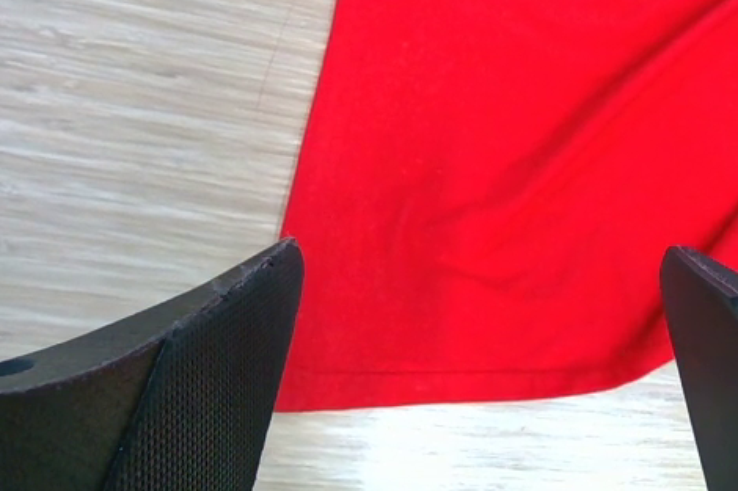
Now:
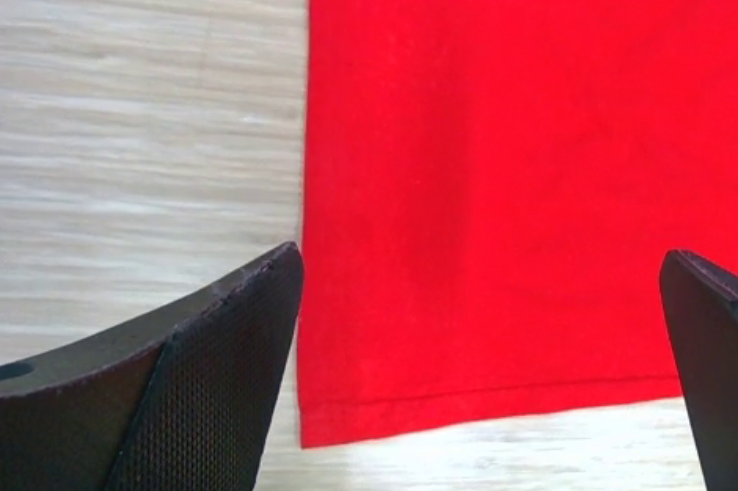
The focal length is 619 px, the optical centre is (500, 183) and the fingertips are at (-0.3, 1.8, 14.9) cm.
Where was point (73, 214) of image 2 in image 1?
[126, 215]
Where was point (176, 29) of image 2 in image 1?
[242, 58]
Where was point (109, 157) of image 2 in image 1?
[167, 166]
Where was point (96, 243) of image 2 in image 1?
[144, 244]
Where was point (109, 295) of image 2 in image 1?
[151, 294]
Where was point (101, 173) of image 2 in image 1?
[158, 179]
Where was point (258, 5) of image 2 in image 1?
[316, 44]
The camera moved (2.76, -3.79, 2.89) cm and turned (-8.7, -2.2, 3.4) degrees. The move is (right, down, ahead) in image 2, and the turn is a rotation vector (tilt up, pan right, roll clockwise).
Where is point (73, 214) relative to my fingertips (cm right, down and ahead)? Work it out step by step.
Same point in image 1: (126, 215)
Lens distortion: small
With the camera's turn undone = (126, 215) rotated by (8.7, 2.2, -3.4) degrees = (157, 142)
Disparity in x = 157 − 73 = 84 px
Pixels from centre = 157 − 500 = -343 px
Depth = (focal length × move right − pixels from centre × move ahead) ÷ disparity = (619 × 2.76 − (-343) × 2.89) ÷ 84 = (1708.44 − (-991.27)) ÷ 84 = 2699.71 ÷ 84 = 32.1 cm
Right of the camera ≈ -22.5 cm
Down from the camera ≈ 1.6 cm
From the fingertips = (right, down, depth) − fingertips = (-22.5, 1.6, 32.1) − (-0.3, 1.8, 14.9) = (-22.2, -0.2, 17.2) cm
Between the fingers? no
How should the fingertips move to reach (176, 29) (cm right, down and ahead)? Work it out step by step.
Same point in image 1: (242, 58)
Lens distortion: small
With the camera's turn undone = (242, 58) rotated by (8.7, 2.2, -3.4) degrees = (250, -25)
Disparity in x = 250 − 176 = 74 px
Pixels from centre = 250 − 500 = -250 px
Depth = (focal length × move right − pixels from centre × move ahead) ÷ disparity = (619 × 2.76 − (-250) × 2.89) ÷ 74 = (1708.44 − (-722.5)) ÷ 74 = 2430.94 ÷ 74 = 32.9 cm
Right of the camera ≈ -17.5 cm
Down from the camera ≈ -8.3 cm
From the fingertips = (right, down, depth) − fingertips = (-17.5, -8.3, 32.9) − (-0.3, 1.8, 14.9) = (-17.2, -10.1, 18.0) cm
Between the fingers? no
